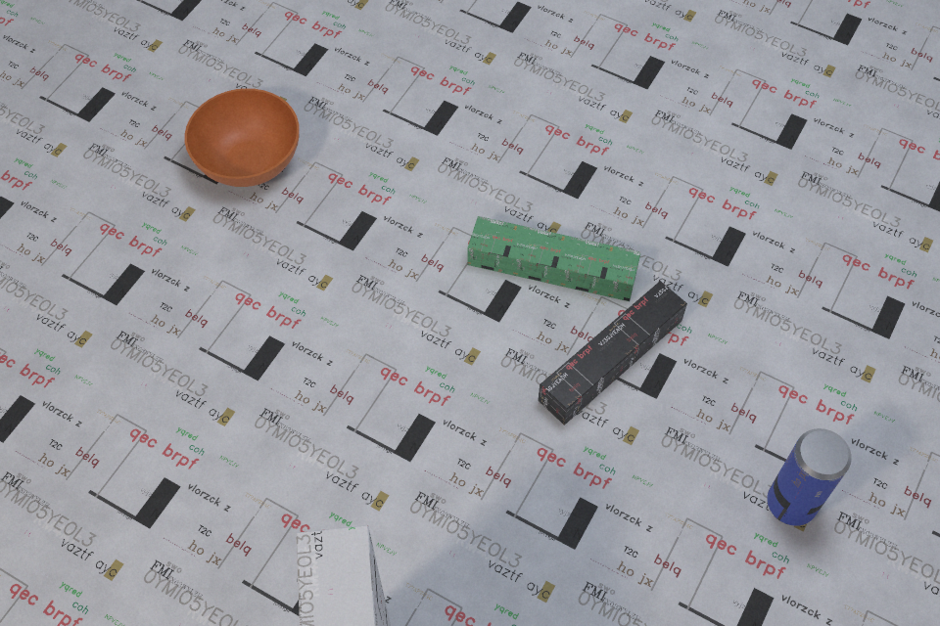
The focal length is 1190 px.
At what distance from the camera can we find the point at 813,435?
1.136 m

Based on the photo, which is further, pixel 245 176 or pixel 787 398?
pixel 245 176

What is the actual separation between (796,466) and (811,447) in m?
0.023

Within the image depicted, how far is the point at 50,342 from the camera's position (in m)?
1.341

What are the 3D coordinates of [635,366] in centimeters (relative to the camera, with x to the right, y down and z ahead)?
(18.5, 5.9, 132.4)

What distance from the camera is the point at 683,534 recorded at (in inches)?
48.31

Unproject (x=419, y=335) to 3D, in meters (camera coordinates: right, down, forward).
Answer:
(-0.057, 0.025, 1.345)

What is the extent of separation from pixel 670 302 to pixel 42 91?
84.2cm

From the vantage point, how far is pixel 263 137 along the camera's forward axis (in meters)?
1.479

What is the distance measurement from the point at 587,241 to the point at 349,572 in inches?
23.39

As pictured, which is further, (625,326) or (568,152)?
(568,152)

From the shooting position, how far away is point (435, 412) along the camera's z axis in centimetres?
129.7

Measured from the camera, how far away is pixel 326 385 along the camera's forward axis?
51.71 inches

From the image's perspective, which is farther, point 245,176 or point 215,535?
point 245,176

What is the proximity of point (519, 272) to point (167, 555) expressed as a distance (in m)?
0.496

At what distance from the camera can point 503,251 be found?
4.446 feet

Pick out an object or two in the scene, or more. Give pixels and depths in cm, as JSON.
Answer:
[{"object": "can", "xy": [809, 476], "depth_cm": 112.4}]

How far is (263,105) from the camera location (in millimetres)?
1468
